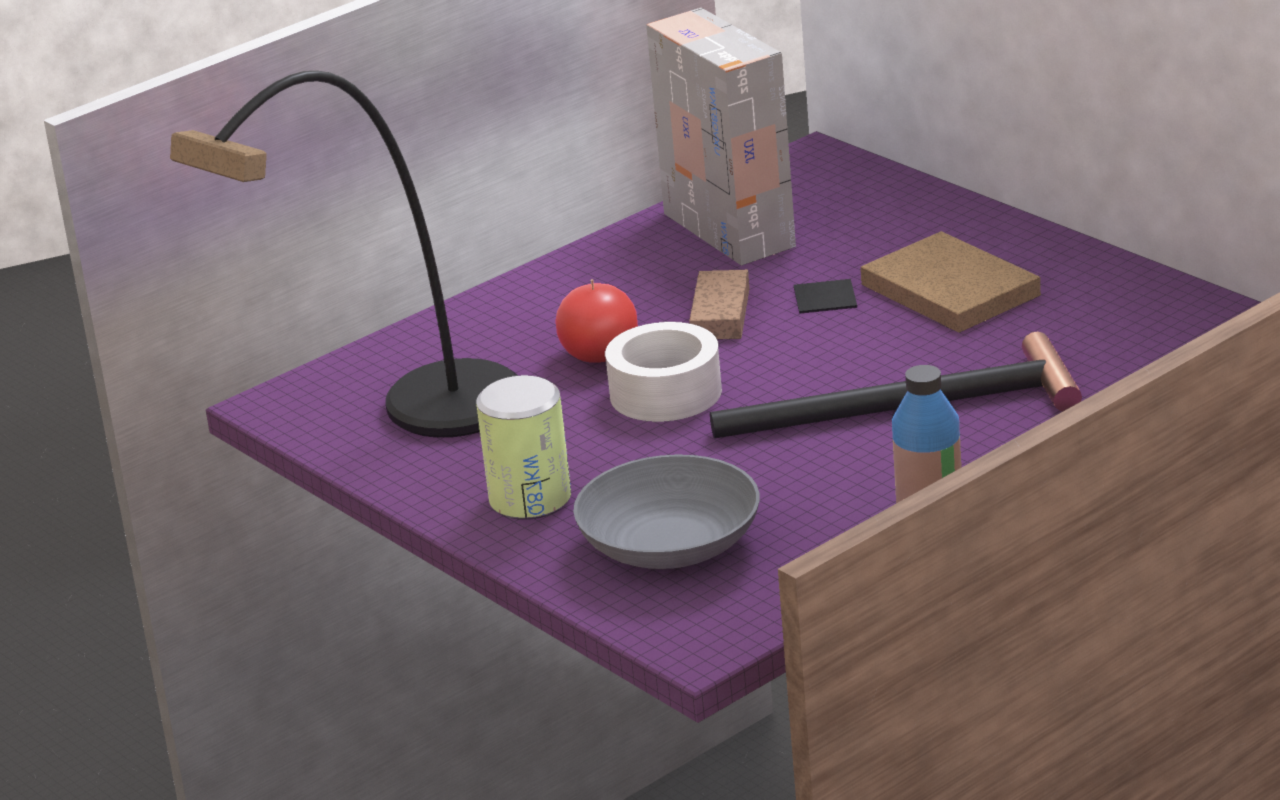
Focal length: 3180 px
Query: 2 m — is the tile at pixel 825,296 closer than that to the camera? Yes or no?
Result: No
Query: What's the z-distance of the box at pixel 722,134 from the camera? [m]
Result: It's roughly 3.17 m from the lens.
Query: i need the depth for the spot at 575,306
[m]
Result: Depth: 3.04 m.
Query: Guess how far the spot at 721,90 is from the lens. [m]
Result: Looks like 3.14 m.
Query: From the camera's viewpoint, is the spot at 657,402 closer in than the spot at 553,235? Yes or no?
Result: Yes
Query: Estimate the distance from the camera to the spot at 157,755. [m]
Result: 4.09 m.
